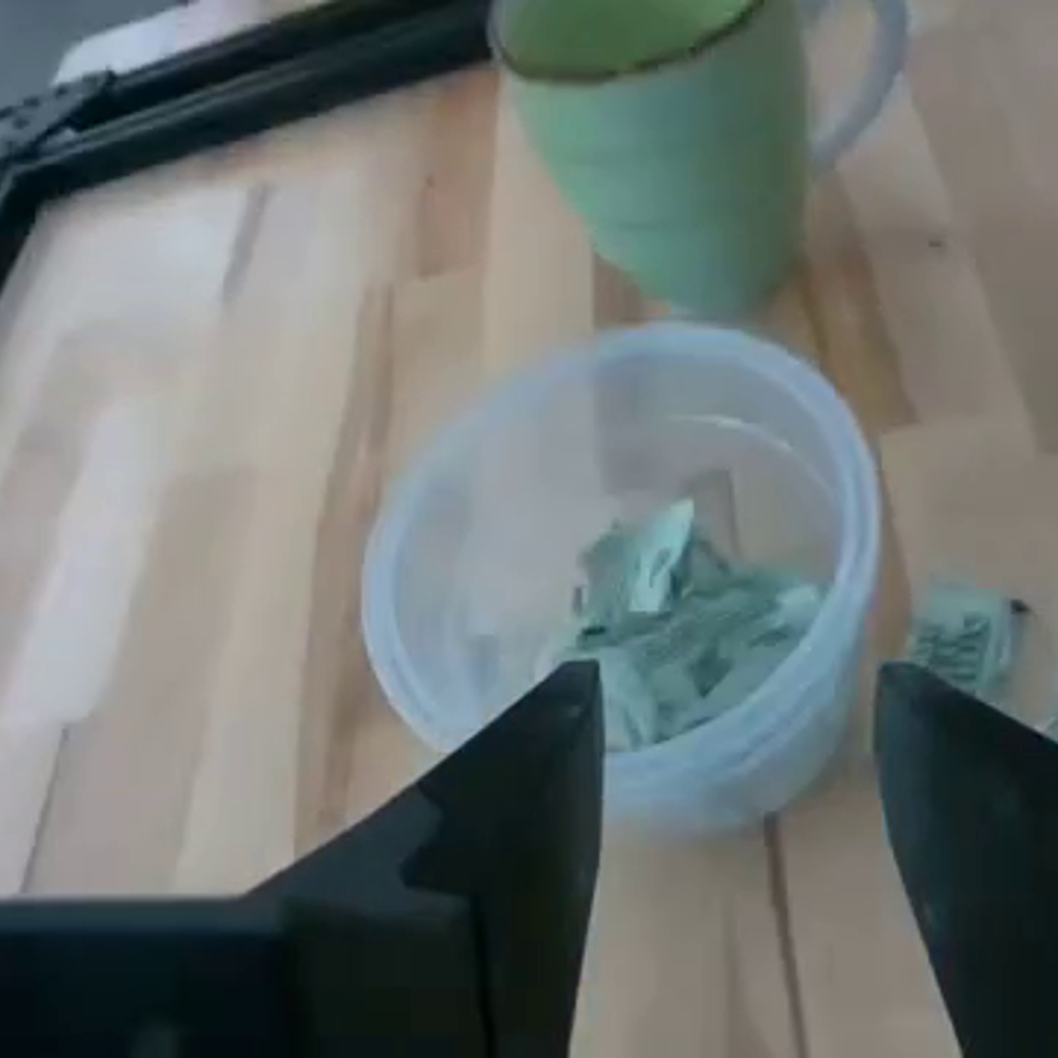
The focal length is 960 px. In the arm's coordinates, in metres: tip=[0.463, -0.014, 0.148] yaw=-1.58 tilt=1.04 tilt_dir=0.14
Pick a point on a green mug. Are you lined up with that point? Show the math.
Green mug: pixel (656, 86)
Going straight down, the gripper lands at: (857, 990)
Error right in the picture ≈ -0.014 m
Error up in the picture ≈ 0.191 m
Picture right, in the arm's axes = (cos(yaw), sin(yaw)) = (cos(-1.58), sin(-1.58)) = (-0.009, -1.000)
Picture up, in the arm's axes = (-sin(yaw), cos(yaw)) = (1.000, -0.009)
Move = error right × picture right + error up × picture up = -0.014 × (-0.009, -1.000) + 0.191 × (1.000, -0.009) = (0.191, 0.012) m
Goal = tip + move = (0.463, -0.014) + (0.191, 0.012) = (0.654, -0.002) m
Length of the move = √(0.191² + 0.012²) = 0.191 m
Lined up (within 0.02 m)? 0.191 ≥ 0.02, so no
